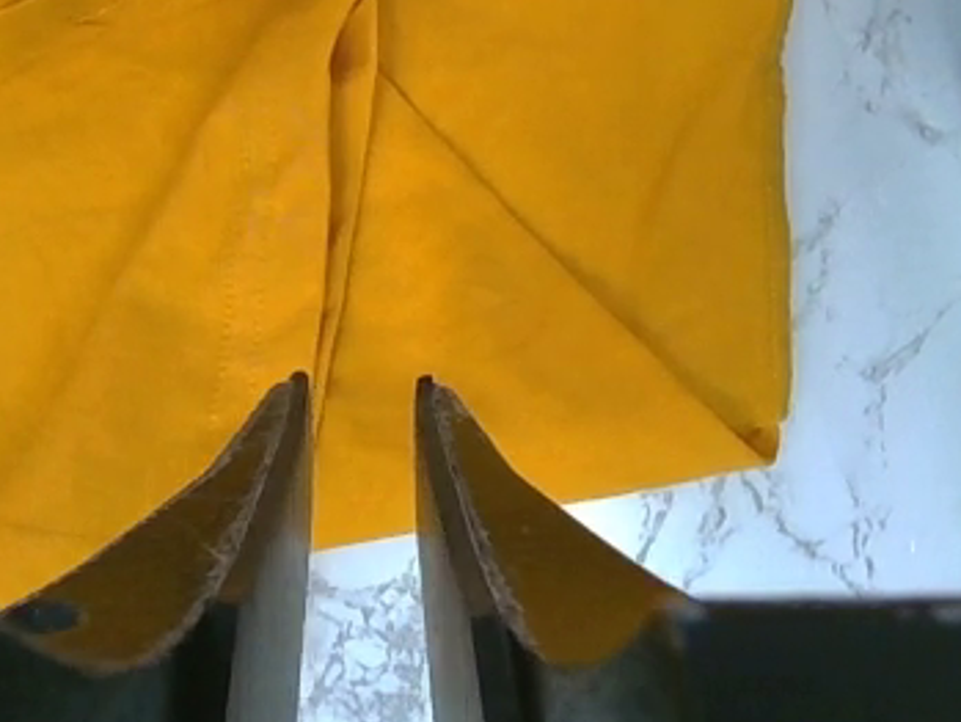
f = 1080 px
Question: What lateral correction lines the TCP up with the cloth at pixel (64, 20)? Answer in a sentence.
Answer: The TCP must translate sideways to align with the cloth at pixel (64, 20), by 6.1 cm left.

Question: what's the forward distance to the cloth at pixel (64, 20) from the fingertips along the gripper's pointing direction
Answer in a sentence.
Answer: The remaining forward travel before the fingers are even with the cloth at pixel (64, 20) is 10.1 cm.

